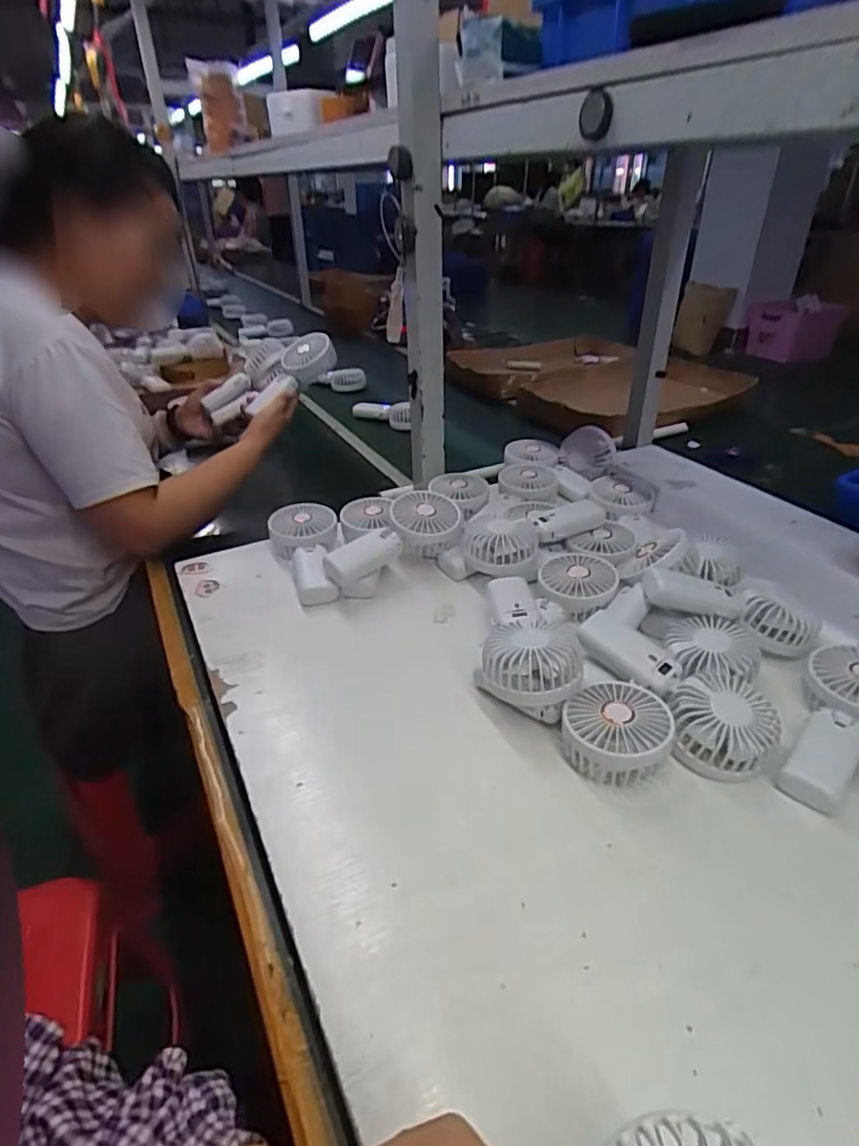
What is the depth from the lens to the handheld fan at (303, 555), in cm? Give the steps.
Opposite edges: (303, 503), (303, 607)
Physical size parallel to the image plane ≈ 13.0 cm
Size in the image = 607 − 503 = 104 px
Focal length ≈ 610 px
Distance = focal length × physical size ÷ size in the image = 610 × 13.0 ÷ 104 = 76.2 cm
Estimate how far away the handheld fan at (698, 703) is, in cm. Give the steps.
Opposite edges: (603, 612), (745, 779)
Physical size parallel to the image plane ≈ 19.2 cm
Size in the image = √((745 − 603)² + (779 − 612)²) = 219 px
Distance = focal length × physical size ÷ size in the image = 610 × 19.2 ÷ 219 = 53.5 cm
